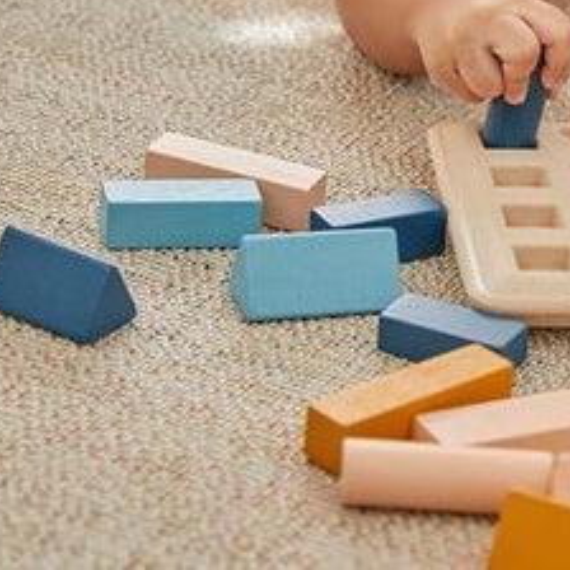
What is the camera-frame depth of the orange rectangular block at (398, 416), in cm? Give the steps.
Edges: (302, 452), (507, 359)
Actual span across the line of sight ≈ 8.3 cm
Span in pixels = √((507 - 302)² + (452 - 359)²) = 225 px
Focal length ≈ 4620 px
Depth = focal length × actual span / span in pixels = 4620 × 8.3 / 225 = 170.4 cm
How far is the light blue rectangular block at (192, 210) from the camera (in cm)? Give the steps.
Edges: (101, 215), (263, 213)
Actual span across the line of sight ≈ 6.5 cm
Span in pixels = √((263 - 101)² + (215 - 213)²) = 162 px
Depth = focal length × actual span / span in pixels = 4620 × 6.5 / 162 = 185.4 cm
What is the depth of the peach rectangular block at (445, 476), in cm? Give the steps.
Edges: (339, 471), (546, 484)
Actual span across the line of sight ≈ 7.5 cm
Span in pixels = √((546 - 339)² + (484 - 471)²) = 207 px
Depth = focal length × actual span / span in pixels = 4620 × 7.5 / 207 = 167.4 cm
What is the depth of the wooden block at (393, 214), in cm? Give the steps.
Edges: (311, 229), (445, 210)
Actual span across the line of sight ≈ 5.4 cm
Span in pixels = √((445 - 311)² + (229 - 210)²) = 135 px
Depth = focal length × actual span / span in pixels = 4620 × 5.4 / 135 = 184.8 cm
